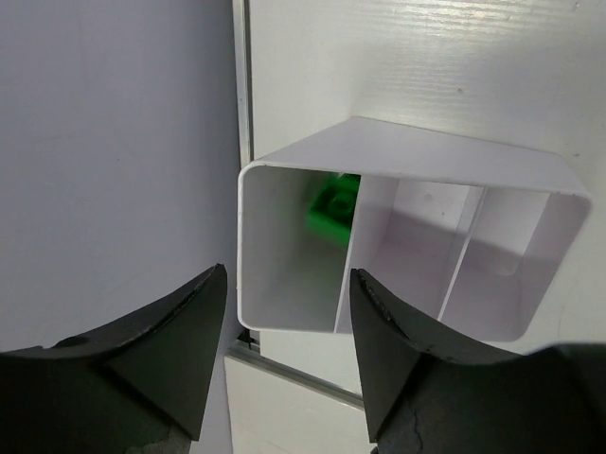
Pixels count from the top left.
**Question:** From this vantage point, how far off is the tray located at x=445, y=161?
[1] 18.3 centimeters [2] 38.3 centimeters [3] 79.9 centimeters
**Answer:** [1] 18.3 centimeters

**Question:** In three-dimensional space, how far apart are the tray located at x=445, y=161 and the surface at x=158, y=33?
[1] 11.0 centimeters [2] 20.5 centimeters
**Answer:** [2] 20.5 centimeters

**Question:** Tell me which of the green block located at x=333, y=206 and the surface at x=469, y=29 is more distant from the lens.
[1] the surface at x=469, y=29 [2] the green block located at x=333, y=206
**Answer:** [2] the green block located at x=333, y=206

